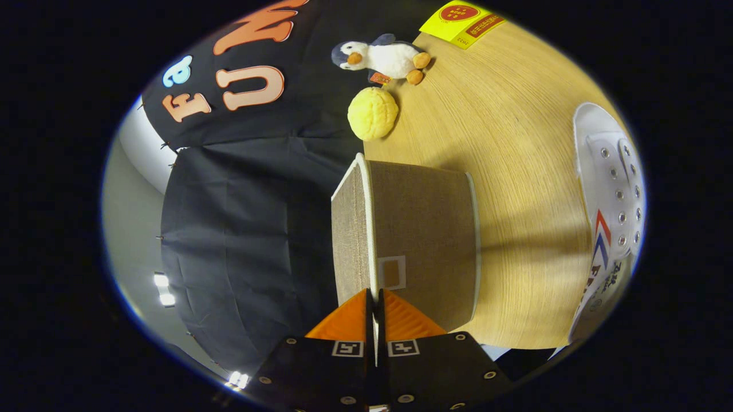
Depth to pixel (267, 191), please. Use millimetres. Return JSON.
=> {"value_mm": 918}
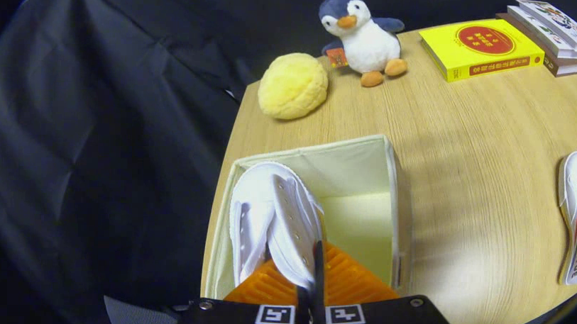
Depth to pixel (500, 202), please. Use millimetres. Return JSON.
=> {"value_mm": 214}
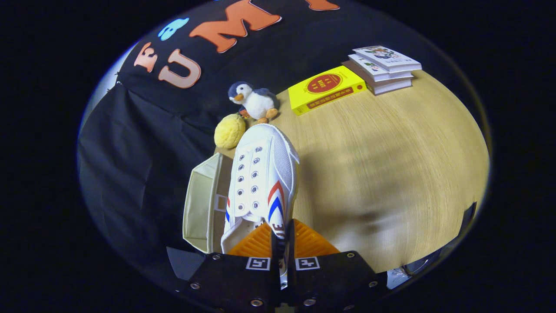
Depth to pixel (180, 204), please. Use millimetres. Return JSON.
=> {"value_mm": 851}
